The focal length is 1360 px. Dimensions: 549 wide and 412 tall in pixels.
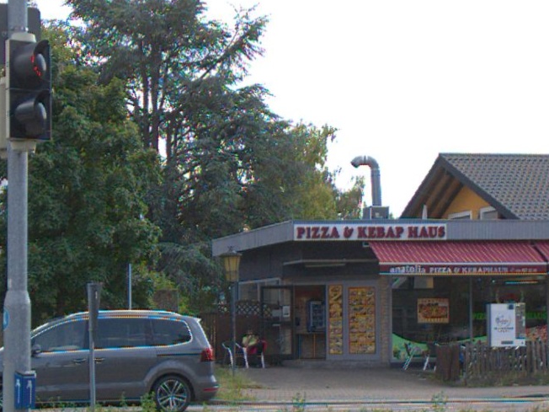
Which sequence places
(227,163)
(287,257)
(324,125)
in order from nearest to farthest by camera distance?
(287,257), (227,163), (324,125)

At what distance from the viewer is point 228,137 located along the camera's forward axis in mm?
63001

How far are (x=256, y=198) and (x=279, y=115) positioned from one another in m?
3.90

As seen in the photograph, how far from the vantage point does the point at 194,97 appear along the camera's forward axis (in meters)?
62.9

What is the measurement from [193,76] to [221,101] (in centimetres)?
571

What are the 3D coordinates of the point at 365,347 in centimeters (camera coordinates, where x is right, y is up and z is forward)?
(263, -388, 3918)

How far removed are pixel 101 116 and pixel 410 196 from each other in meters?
22.0

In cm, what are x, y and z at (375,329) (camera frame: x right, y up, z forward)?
(286, -339, 3911)

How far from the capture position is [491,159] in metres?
51.6

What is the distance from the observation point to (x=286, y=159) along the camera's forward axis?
2615 inches

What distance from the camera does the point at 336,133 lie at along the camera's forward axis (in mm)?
79211

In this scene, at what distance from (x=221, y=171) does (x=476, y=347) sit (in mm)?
28771

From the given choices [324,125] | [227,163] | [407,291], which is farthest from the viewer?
[324,125]

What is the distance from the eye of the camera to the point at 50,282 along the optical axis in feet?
108

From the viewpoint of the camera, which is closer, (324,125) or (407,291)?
(407,291)

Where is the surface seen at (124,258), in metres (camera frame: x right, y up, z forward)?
(-3.82, -1.26, 34.32)

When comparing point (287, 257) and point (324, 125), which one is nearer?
point (287, 257)

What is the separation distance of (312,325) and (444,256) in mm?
5495

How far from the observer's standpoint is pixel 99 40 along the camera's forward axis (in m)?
68.6

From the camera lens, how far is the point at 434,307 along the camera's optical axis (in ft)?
128

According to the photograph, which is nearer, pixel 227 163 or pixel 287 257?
pixel 287 257

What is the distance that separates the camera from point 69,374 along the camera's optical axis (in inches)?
873

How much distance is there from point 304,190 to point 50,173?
34.7m
